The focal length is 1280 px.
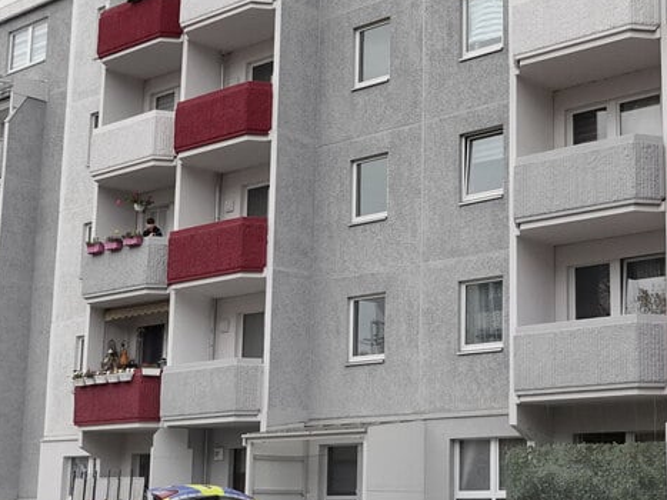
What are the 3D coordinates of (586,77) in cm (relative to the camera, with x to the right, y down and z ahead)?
(440, -299, 2237)

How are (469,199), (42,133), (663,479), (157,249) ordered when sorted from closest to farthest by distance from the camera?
(663,479) → (469,199) → (157,249) → (42,133)

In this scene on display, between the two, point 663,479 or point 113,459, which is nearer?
point 663,479

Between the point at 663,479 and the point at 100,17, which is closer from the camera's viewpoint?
the point at 663,479

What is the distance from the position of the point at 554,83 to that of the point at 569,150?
220cm

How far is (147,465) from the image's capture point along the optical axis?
2908 cm

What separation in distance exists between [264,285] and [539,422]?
23.2 feet

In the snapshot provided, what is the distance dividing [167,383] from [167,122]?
5799 millimetres

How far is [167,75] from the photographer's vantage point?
3079 cm

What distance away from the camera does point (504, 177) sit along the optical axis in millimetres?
23106

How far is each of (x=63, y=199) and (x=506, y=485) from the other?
1580 cm

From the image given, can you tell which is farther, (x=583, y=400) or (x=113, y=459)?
(x=113, y=459)

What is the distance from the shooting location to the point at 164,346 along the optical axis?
1159 inches

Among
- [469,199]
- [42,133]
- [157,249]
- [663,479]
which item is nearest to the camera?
[663,479]

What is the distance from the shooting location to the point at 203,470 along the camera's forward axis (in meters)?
27.3

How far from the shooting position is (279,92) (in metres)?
26.0

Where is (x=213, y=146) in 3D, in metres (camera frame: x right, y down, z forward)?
(-2.44, -2.10, 26.59)

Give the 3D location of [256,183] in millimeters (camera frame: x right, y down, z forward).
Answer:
(-1639, -1410, 27717)

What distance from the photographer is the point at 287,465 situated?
24.2 m

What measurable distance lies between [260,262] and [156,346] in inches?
213

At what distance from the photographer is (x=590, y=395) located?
773 inches

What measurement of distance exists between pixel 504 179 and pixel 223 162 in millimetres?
7016

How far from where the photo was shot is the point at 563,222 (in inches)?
816
